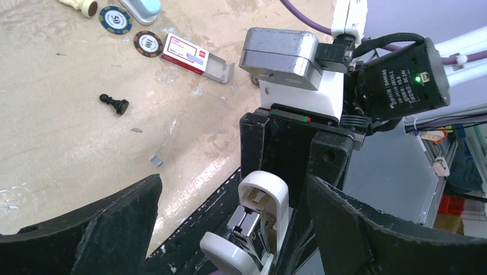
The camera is 13.8 inches above the work surface.
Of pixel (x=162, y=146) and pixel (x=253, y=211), pixel (x=253, y=211) is higher.
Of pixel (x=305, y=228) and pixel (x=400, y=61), pixel (x=305, y=228) is lower.
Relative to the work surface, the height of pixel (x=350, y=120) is 10.1 inches.
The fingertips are 8.7 inches off the work surface.
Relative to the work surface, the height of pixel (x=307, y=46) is 10.8 inches.
